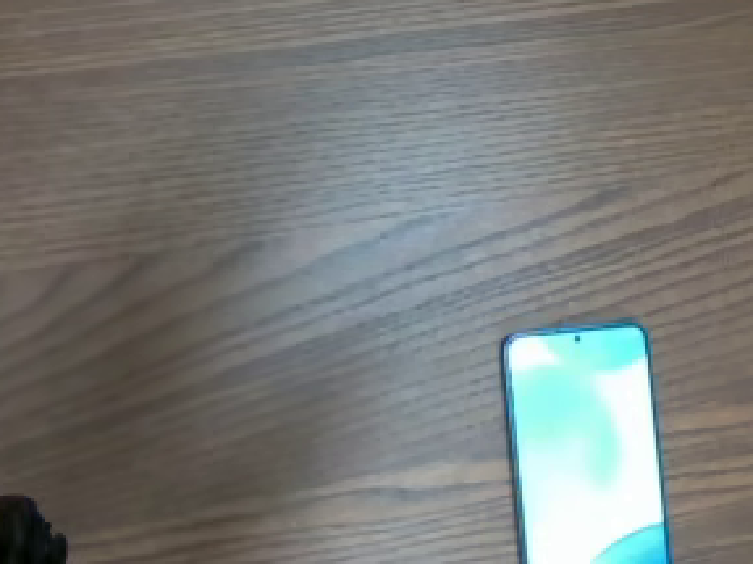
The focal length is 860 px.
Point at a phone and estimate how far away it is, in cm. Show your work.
Position in the image: (578, 368)
Endpoints: (518, 496), (661, 482)
Apparent size = sqrt((661 - 518)**2 + (496 - 482)**2) = 144 px
Real size ~ 7.4 cm
Distance from the camera = focal length * real size / apparent size = 860 * 7.4 / 144 = 44.2 cm
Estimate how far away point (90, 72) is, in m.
0.397
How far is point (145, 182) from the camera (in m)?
0.398
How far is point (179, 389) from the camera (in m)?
0.393
